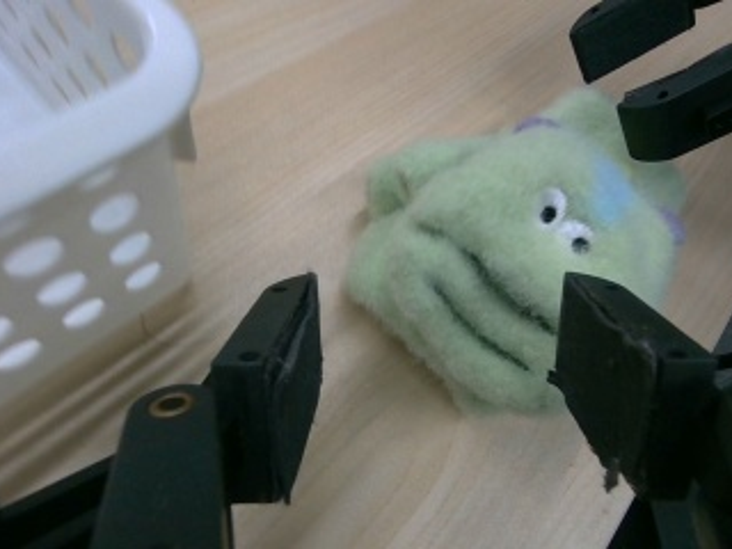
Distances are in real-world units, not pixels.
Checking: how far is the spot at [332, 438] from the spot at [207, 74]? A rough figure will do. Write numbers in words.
thirteen centimetres
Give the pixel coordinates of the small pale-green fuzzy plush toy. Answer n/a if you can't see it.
[518, 282]
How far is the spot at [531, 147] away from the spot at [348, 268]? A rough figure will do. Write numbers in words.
seven centimetres
